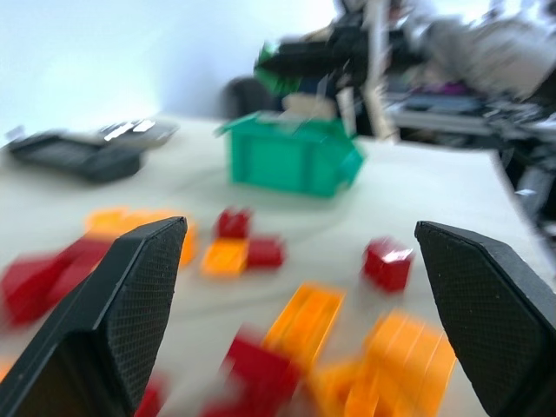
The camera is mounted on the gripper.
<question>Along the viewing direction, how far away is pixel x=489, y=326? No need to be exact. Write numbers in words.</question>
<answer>Three inches</answer>
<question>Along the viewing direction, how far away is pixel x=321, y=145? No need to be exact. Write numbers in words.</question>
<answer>Seventeen inches</answer>
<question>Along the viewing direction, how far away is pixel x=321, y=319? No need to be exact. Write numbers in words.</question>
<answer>Nine inches</answer>
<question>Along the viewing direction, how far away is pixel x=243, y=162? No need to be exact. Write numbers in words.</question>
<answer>Nineteen inches</answer>
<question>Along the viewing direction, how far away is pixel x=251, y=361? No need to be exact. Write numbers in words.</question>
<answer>Seven inches</answer>
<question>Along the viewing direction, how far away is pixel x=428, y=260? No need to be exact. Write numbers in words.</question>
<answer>Four inches</answer>
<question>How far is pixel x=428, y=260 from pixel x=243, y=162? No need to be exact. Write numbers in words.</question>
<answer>Sixteen inches</answer>
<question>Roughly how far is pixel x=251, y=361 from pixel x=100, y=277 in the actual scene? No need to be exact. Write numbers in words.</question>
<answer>Six inches</answer>
